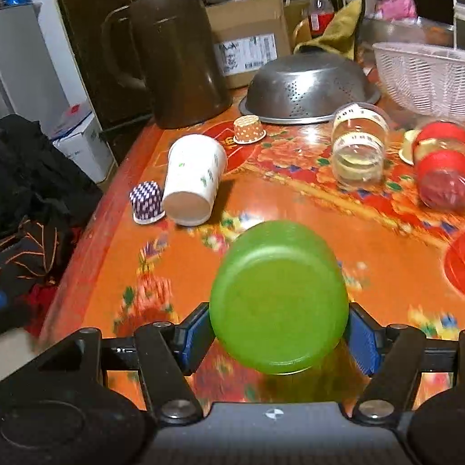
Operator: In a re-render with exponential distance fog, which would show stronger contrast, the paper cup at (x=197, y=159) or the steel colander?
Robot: the paper cup
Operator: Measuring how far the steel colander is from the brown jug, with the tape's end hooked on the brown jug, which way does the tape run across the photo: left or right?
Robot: right
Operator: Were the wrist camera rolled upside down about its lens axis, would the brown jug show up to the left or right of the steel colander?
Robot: right
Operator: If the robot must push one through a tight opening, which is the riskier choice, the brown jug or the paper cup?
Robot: the brown jug
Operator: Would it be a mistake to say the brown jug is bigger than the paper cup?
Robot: no
